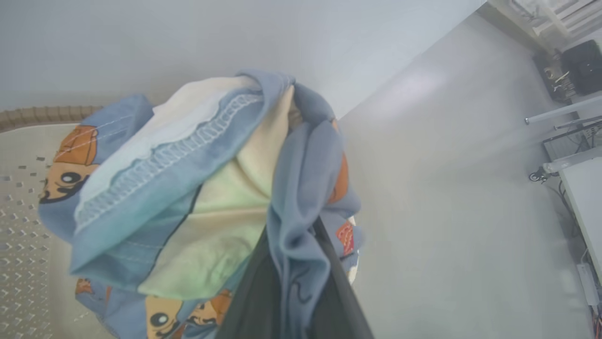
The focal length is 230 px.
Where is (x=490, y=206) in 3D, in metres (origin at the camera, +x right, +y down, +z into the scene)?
(0.576, 0.077, 0.686)

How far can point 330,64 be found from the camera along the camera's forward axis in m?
0.220

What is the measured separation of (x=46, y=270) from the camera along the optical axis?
0.700 feet

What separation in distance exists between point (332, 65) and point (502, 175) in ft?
2.928

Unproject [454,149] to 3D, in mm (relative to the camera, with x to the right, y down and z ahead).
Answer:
(474, -99, 705)

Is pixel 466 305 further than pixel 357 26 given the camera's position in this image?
Yes

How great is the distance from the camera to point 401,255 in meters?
0.470

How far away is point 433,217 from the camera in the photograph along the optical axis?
21.95 inches

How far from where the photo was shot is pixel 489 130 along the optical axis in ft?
2.861

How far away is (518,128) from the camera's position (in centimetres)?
102.1

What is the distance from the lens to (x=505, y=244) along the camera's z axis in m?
0.655

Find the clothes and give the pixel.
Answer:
[291, 226]

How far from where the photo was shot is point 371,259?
17.04 inches

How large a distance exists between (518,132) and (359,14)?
4.099 feet

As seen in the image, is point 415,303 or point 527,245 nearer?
point 415,303

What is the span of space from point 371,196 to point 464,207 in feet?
1.100

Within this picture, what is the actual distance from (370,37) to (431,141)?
1.848 feet

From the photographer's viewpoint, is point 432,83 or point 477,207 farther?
point 432,83
